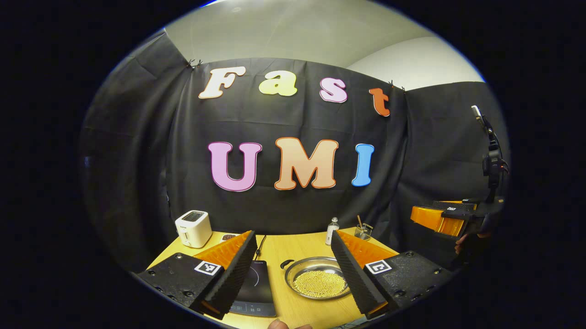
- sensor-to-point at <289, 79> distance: 0.73m.
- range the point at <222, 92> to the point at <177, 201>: 0.82m.
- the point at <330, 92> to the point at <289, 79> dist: 0.26m.
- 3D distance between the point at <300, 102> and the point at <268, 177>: 0.50m.
